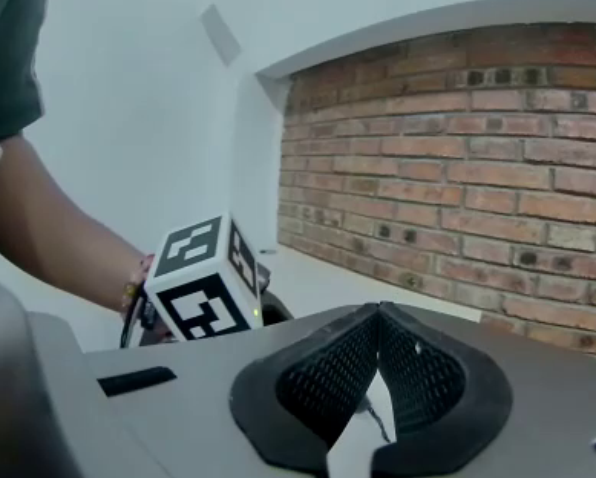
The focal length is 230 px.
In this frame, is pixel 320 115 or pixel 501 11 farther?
pixel 320 115

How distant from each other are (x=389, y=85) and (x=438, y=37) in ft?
0.631

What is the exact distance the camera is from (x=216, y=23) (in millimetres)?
676

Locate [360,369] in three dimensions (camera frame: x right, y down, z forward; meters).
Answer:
(0.024, 0.059, 0.098)

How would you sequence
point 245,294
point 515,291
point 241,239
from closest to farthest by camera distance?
point 245,294
point 241,239
point 515,291

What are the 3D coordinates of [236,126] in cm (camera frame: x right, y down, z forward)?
(-24.5, -40.0, 81.9)

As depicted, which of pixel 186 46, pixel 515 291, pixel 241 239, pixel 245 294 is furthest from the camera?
pixel 186 46

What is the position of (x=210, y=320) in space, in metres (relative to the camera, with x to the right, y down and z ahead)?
(-0.065, 0.060, 0.175)

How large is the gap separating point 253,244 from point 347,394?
0.918 m

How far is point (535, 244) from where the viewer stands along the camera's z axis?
1.061 ft

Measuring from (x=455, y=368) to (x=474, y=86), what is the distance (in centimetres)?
59.3

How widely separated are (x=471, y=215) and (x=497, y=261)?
0.123 m

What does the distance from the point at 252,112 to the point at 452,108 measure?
71.7 centimetres

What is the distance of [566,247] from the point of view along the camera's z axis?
0.272 meters

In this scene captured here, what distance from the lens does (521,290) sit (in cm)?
35.9

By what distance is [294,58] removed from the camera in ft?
2.054

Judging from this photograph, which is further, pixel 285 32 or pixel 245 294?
pixel 285 32

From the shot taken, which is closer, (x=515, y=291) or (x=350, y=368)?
(x=350, y=368)

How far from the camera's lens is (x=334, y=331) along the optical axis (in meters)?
0.091

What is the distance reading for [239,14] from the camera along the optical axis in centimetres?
66.2

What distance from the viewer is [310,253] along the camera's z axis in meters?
0.870

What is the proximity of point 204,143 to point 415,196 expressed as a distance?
32.51 inches

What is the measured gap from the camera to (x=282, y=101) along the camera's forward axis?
88.1 cm
